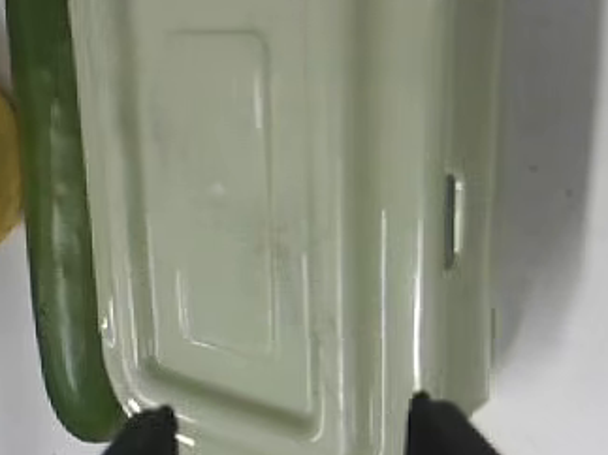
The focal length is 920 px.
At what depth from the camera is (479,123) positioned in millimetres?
174

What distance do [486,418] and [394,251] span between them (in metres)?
0.083

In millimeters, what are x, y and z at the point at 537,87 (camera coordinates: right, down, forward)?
(52, -31, 210)

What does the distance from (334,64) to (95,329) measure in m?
0.144

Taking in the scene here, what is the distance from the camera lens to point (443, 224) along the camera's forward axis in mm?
171

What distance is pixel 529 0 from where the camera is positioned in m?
0.208

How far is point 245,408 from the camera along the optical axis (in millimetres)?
205

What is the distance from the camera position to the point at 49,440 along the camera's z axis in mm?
377

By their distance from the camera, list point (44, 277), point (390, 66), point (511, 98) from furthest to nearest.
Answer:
1. point (44, 277)
2. point (511, 98)
3. point (390, 66)

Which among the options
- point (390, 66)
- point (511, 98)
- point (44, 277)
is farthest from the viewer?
point (44, 277)

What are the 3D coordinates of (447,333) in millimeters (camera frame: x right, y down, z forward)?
(28, 21, 177)

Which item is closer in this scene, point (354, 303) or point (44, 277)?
point (354, 303)

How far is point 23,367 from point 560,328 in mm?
239

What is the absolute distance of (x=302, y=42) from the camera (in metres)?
0.175

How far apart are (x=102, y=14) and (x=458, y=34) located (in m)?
0.084

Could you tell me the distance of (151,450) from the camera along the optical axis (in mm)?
101

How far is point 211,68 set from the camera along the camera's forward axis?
192 mm

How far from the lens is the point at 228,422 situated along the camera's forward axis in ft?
0.686

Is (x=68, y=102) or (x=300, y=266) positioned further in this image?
(x=68, y=102)

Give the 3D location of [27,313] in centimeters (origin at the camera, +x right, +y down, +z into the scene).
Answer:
(-11.1, 3.4, 36.7)

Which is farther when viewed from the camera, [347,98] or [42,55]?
[42,55]

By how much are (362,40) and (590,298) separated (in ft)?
0.285

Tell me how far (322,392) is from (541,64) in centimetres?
8.8
